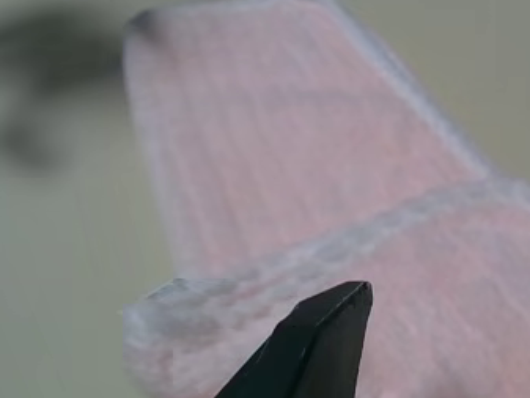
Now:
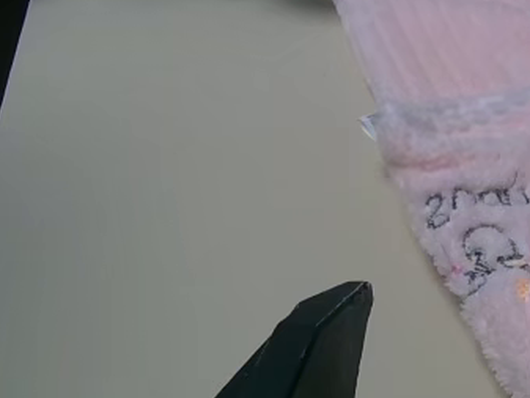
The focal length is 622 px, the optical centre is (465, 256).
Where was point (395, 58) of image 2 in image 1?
[195, 198]
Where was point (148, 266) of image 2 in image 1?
out of view
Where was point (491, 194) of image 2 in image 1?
out of view
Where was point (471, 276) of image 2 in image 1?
out of view
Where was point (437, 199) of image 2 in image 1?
out of view
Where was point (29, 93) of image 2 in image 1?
out of view
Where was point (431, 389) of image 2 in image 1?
out of view
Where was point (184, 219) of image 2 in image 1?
out of view
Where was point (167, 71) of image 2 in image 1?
out of view
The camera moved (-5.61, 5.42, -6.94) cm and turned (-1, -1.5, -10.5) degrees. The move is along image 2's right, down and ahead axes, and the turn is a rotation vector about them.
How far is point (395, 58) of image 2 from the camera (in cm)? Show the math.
Same point in image 1: (195, 198)
Lens distortion: small
Without the rotation = (195, 198) rotated by (1, 1.5, 10.5) degrees = (229, 141)
Disparity in x = 229 − 395 = -166 px
Pixels from centre = 229 − 465 = -236 px
Depth = (focal length × move right − pixels from centre × move ahead) ÷ disparity = (622 × (-5.61) − (-236) × (-6.94)) ÷ (-166) = (-3489.42 − 1637.84) ÷ (-166) = -5127.26 ÷ (-166) = 30.9 cm
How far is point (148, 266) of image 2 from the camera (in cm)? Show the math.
Same point in image 1: out of view, so can't triangulate
Estimated depth ≈ 22.4 cm
